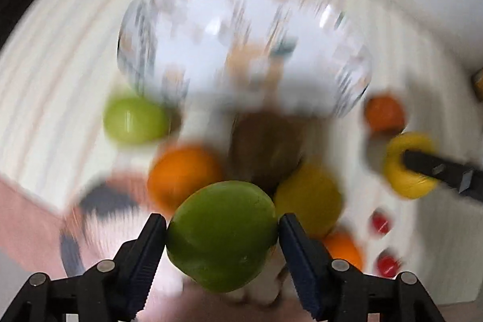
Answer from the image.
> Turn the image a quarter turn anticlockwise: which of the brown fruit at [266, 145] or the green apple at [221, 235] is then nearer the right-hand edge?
the green apple
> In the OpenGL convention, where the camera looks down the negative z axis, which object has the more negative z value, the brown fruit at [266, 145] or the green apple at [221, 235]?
the brown fruit
